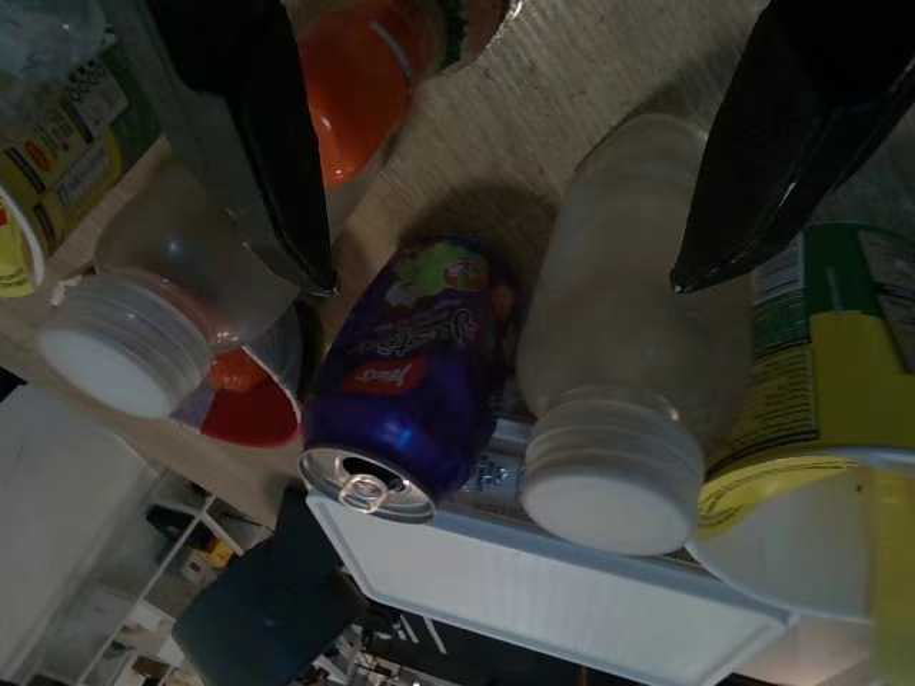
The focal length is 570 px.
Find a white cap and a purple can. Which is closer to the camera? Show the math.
White cap: at (612, 493), depth ≈ 11.4 cm
Purple can: at (403, 373), depth ≈ 18.2 cm
Comparison: 11.4 < 18.2
Closer: white cap
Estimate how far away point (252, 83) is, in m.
0.07
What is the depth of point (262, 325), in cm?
16.5
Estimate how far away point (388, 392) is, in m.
0.18
